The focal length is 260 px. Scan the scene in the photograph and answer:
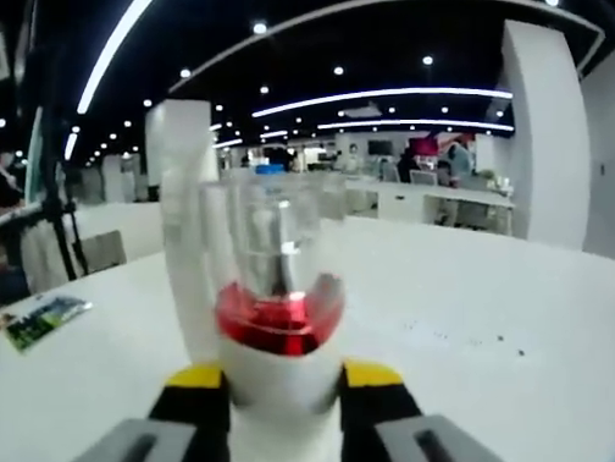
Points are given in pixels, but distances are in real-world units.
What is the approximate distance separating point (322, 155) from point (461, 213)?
11.567ft

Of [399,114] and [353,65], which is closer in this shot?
[353,65]

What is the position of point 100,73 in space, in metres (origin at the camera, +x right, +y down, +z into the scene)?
(-2.493, -2.064, 1.935)

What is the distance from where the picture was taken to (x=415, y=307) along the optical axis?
29.3 cm

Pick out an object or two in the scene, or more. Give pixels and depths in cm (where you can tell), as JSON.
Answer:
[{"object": "pump bottle", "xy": [281, 325], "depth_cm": 6.9}, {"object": "green leaflet", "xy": [39, 320]}]

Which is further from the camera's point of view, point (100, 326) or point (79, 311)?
point (79, 311)

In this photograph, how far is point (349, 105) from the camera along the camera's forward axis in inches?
206.34

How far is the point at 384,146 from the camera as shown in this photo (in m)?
5.136

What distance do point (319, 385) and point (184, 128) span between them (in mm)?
4867

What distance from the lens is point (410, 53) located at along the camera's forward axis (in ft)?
9.414

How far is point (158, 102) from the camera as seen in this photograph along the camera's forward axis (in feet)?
12.005

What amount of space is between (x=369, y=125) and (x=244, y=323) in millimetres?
5962

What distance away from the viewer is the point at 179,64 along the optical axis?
281.1 cm

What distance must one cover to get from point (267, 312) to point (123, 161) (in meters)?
5.792

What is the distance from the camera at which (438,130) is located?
5122 millimetres

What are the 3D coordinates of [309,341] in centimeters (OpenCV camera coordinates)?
(0.1, 3.3, 7.2)

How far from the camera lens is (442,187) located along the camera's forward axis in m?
2.620

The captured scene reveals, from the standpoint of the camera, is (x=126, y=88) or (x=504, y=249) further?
(x=126, y=88)
